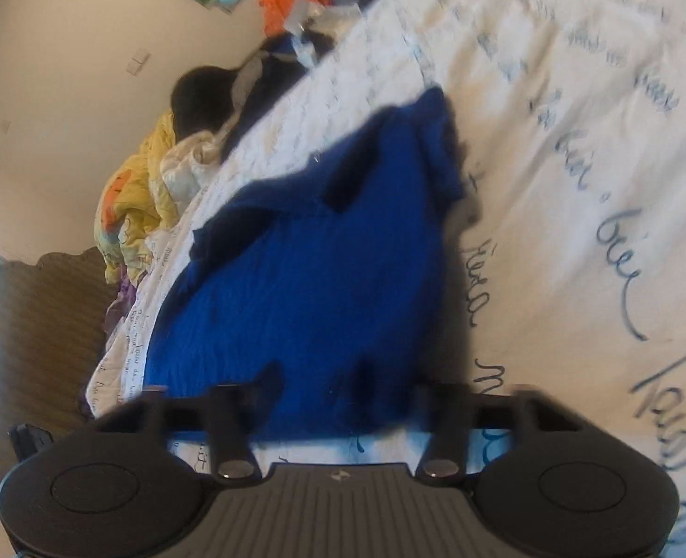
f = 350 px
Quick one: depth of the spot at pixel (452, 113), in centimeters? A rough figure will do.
21 cm
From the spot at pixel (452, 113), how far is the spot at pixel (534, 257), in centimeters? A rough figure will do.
13 cm
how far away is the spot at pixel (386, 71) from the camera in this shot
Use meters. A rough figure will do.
0.32 m
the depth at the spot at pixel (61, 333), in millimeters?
1264 mm
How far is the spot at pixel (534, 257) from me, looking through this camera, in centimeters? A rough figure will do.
13 cm
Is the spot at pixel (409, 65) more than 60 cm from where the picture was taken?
no
